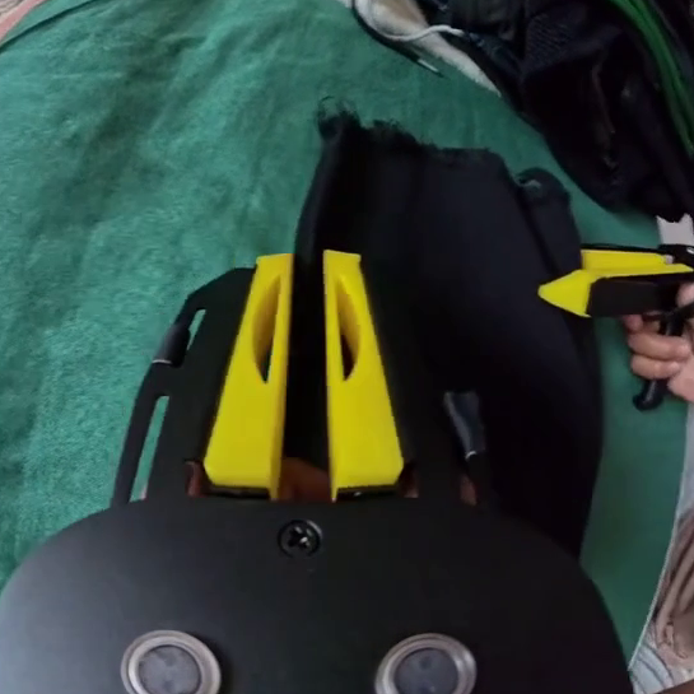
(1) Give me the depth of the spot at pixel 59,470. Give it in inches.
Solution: Depth: 7.0 inches.
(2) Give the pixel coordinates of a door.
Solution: No door in view, so I can't say.
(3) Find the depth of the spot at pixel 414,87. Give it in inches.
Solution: That's 12.2 inches.
